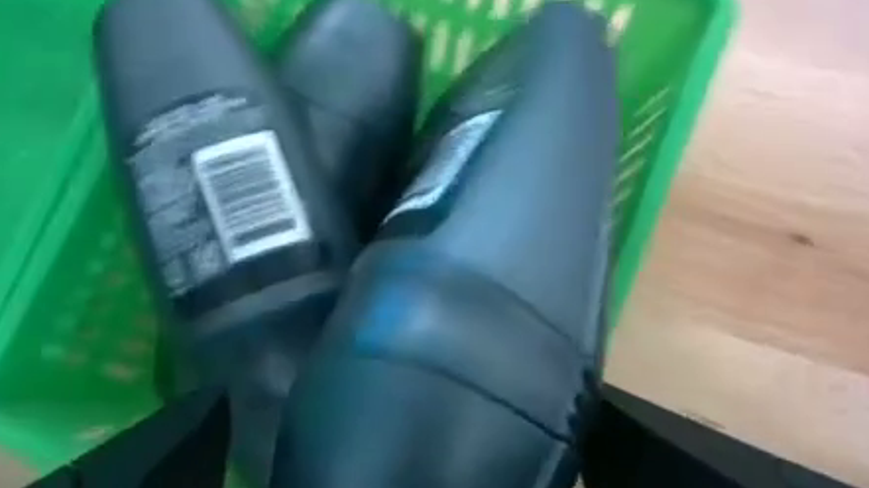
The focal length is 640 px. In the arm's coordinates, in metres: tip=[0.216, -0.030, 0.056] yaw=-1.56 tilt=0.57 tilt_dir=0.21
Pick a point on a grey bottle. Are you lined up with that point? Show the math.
Grey bottle: pixel (464, 331)
Where the gripper would land: (417, 419)
Error right in the image ~ 0.007 m
Error up in the image ~ 0.010 m
Image right, in the arm's axes = (cos(yaw), sin(yaw)) = (cos(-1.56), sin(-1.56)) = (0.011, -1.000)
Image up, in the arm's axes = (-sin(yaw), cos(yaw)) = (1.000, 0.011)
Move = error right * image right + error up * image up = 0.007 * (0.011, -1.000) + 0.010 * (1.000, 0.011) = (0.010, -0.007) m
Target = tip + move = (0.216, -0.030) + (0.010, -0.007) = (0.226, -0.037) m
Distance to move = sqrt(0.010**2 + (-0.007)**2) = 0.012 m
Lined up (within 0.02 m)? 0.012 < 0.02, so yes
